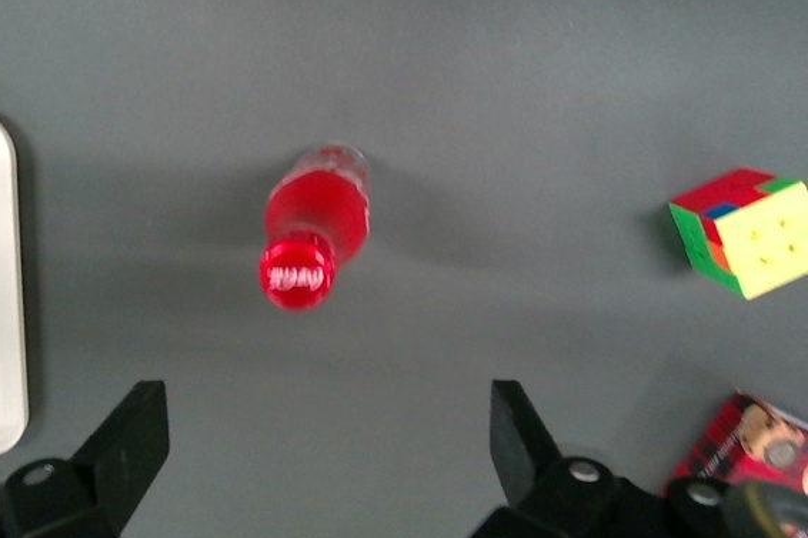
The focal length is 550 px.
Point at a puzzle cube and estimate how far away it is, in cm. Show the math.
Pixel: (741, 233)
Edge pixels: (726, 173), (775, 288)
Apparent size = sqrt((775 - 726)**2 + (288 - 173)**2) = 125 px
Physical size ~ 8.3 cm
Distance = focal length * physical size / apparent size = 550 * 8.3 / 125 = 36.5 cm
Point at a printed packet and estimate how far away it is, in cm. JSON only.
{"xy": [747, 438], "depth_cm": 39.2}
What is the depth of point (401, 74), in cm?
36.6
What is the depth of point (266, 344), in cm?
41.0
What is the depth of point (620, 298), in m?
0.40
